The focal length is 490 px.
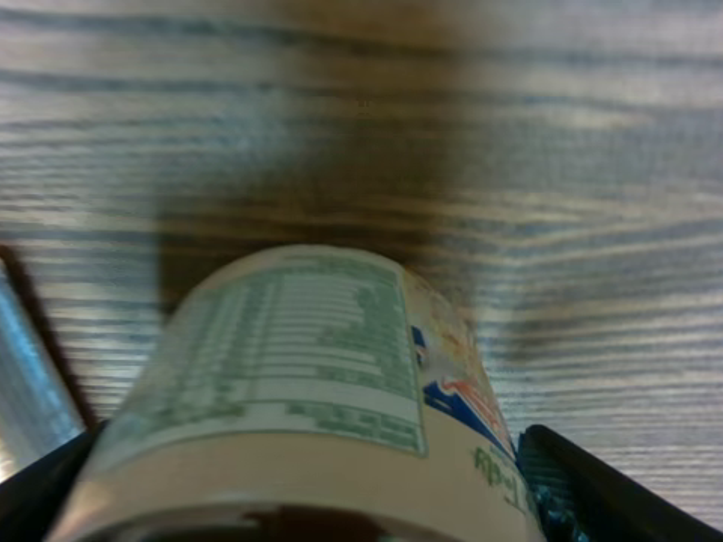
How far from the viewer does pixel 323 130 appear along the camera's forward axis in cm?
8.6

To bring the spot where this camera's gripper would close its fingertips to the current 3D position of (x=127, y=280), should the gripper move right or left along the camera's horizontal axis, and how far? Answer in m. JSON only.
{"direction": "left", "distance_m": 0.042}

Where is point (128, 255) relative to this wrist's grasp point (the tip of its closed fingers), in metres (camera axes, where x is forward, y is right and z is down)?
(0.002, -0.041, -0.038)

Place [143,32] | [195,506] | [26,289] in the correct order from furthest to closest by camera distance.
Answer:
[26,289] → [143,32] → [195,506]

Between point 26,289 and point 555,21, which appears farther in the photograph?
point 26,289

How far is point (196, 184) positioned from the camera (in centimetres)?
9.0

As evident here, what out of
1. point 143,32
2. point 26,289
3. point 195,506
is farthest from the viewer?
point 26,289

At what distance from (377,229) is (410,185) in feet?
0.035

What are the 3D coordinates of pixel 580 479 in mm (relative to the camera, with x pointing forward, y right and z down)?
(75, 32, 31)

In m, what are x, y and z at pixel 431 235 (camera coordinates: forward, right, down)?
(0.096, 0.013, -0.007)

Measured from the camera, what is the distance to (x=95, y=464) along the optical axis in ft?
0.204

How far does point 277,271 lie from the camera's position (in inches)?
3.45

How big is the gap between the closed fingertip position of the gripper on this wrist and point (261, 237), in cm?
4.3

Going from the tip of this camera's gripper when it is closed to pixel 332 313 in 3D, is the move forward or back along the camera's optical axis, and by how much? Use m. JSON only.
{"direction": "back", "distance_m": 0.018}

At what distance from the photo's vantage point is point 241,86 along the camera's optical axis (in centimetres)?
8.2

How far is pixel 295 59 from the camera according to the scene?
8.0 centimetres

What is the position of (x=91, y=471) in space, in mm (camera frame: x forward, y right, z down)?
(61, -35, 26)

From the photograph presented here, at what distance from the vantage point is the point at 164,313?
0.103m

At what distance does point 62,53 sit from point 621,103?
0.095 metres

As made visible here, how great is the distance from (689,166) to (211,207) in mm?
87

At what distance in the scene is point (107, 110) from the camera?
0.272 ft

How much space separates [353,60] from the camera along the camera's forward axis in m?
0.081

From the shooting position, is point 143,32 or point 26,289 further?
point 26,289

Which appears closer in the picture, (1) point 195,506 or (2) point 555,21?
(1) point 195,506

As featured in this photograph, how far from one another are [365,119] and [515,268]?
0.042 m
